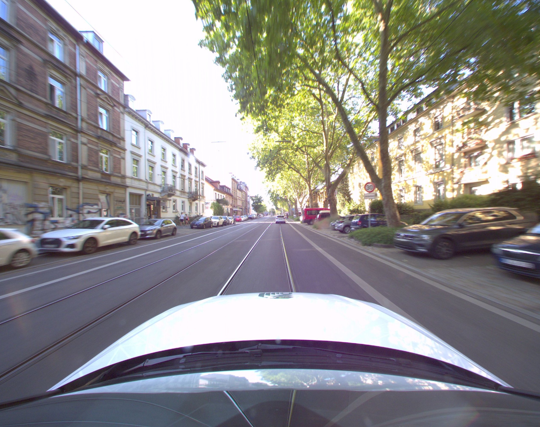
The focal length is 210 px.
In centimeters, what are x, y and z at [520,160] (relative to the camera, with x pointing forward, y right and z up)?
(1410, 1741, 363)

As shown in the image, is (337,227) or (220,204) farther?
(220,204)

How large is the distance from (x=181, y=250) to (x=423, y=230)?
9764mm

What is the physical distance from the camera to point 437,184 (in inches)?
856

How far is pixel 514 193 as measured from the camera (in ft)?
36.0

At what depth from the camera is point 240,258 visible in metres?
7.27

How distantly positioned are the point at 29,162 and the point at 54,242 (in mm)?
8173

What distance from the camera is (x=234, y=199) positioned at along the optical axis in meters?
78.1

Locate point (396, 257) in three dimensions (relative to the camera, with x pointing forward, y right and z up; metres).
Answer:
(7.54, 4.65, -1.59)

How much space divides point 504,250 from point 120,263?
36.5 ft

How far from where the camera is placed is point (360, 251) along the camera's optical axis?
894cm

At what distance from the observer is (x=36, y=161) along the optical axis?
13.2m

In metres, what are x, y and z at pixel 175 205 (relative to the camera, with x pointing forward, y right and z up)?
(31.66, -14.35, 1.18)

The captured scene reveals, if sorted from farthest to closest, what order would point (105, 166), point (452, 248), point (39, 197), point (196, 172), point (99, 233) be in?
point (196, 172) > point (105, 166) > point (39, 197) > point (99, 233) > point (452, 248)

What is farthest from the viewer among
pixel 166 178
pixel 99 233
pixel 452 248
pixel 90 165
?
pixel 166 178

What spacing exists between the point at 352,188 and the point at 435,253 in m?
41.1

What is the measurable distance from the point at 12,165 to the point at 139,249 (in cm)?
907

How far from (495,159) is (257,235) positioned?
63.4 ft

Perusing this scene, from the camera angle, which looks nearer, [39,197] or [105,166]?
[39,197]

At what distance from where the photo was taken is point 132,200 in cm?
2218

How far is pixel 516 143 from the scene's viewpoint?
14479 millimetres

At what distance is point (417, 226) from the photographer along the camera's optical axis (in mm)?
7754

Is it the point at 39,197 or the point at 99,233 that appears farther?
the point at 39,197
